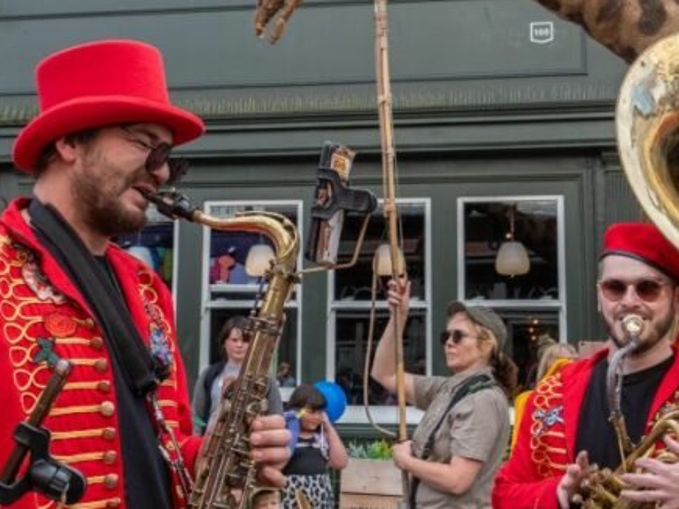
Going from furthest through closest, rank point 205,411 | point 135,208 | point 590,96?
point 590,96 → point 205,411 → point 135,208

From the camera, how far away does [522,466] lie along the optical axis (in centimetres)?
380

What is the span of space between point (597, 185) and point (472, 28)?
6.55 feet

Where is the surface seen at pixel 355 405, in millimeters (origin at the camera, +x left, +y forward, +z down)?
(-149, 10815, 1513)

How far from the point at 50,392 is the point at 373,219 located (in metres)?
8.98

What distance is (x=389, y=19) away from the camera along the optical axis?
10895 mm

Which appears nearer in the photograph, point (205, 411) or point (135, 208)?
point (135, 208)

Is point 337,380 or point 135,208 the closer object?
point 135,208

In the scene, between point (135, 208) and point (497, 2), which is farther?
point (497, 2)

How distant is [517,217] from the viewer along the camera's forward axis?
34.9 feet

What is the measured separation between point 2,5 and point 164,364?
956 cm

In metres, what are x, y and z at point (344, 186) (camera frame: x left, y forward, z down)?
(-0.01, 3.53, -0.23)

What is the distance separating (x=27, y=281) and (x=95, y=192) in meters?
0.34

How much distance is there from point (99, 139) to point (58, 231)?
0.96ft

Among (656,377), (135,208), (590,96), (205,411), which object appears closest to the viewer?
(135,208)

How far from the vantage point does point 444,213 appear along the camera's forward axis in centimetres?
1062

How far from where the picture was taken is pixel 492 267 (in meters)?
10.6

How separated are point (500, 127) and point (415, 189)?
3.41 feet

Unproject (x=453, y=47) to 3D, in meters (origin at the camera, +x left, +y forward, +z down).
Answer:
(-1.14, 10.68, -2.09)

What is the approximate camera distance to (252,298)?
35.6 ft

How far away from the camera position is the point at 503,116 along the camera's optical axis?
10491 mm

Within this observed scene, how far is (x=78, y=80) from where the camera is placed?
2.97m

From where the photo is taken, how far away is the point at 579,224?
1037cm
